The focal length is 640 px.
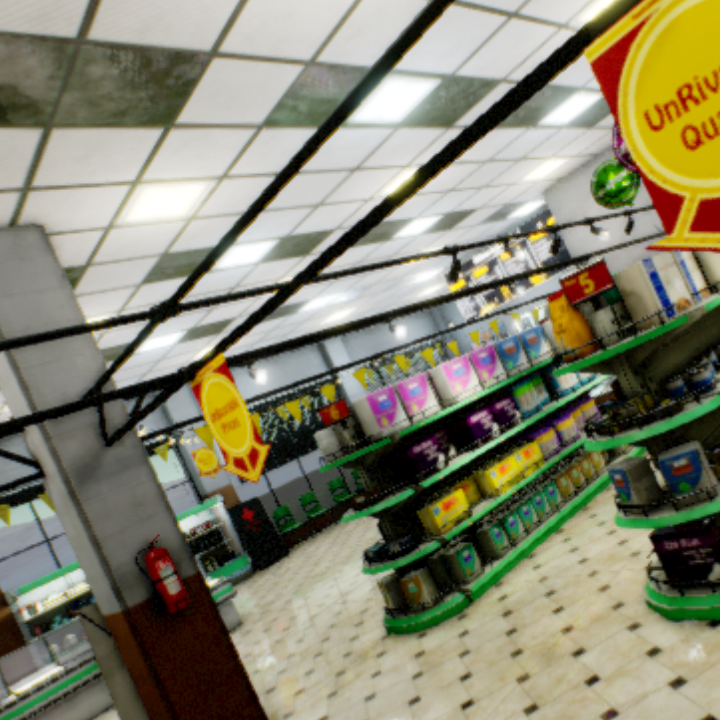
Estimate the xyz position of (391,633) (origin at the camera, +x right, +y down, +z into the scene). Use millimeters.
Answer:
(375, 2901, 6683)

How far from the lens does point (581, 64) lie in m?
7.46

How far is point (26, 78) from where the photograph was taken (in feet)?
14.7

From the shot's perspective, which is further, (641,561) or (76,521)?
(76,521)

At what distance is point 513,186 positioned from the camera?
11.5 m

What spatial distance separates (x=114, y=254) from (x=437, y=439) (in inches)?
163

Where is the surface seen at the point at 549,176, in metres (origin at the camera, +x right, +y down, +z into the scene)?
(3.66, -3.48, 11.84)

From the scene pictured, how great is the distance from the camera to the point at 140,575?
18.8 feet

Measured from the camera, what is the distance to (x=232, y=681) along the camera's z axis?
19.1 ft

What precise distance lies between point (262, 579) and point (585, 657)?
36.7ft

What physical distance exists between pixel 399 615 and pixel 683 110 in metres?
6.08

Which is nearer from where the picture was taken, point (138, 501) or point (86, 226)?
point (138, 501)

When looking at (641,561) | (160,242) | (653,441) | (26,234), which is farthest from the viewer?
(160,242)

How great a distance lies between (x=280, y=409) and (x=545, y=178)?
981 centimetres

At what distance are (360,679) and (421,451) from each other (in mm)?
2276

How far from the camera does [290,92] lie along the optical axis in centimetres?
574

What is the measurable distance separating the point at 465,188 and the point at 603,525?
6022 millimetres

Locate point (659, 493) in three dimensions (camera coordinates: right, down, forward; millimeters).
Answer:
(2126, 949, 4209)

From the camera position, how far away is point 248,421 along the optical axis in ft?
13.2

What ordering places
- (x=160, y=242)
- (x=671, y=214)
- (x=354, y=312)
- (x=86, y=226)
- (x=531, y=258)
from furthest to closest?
1. (x=354, y=312)
2. (x=531, y=258)
3. (x=160, y=242)
4. (x=86, y=226)
5. (x=671, y=214)

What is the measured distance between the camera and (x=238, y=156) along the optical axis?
650 centimetres

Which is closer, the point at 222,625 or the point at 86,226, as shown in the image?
the point at 222,625

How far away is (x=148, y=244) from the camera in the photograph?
7.71 m
